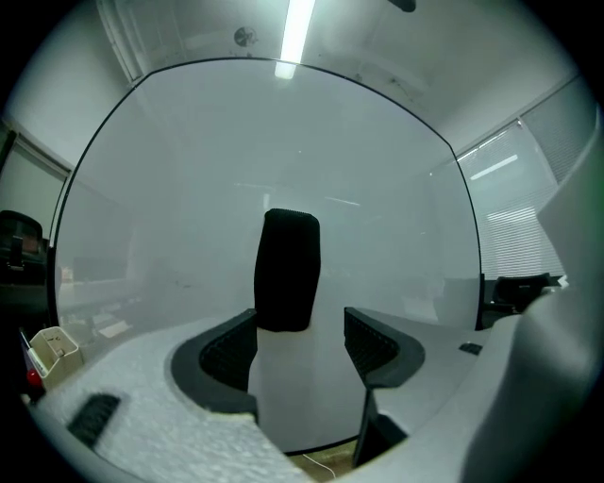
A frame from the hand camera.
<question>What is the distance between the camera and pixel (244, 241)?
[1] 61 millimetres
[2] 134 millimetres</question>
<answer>[2] 134 millimetres</answer>
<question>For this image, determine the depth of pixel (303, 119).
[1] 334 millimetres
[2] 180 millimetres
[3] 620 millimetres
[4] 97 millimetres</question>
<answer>[2] 180 millimetres</answer>
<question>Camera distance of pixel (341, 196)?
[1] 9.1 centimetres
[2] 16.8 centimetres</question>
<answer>[2] 16.8 centimetres</answer>
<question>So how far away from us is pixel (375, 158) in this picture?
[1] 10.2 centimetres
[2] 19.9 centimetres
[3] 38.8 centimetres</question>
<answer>[2] 19.9 centimetres</answer>
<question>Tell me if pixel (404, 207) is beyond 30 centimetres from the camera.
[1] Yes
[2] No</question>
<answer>[2] No</answer>
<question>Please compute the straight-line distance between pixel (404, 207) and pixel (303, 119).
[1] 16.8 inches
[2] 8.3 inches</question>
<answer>[2] 8.3 inches</answer>
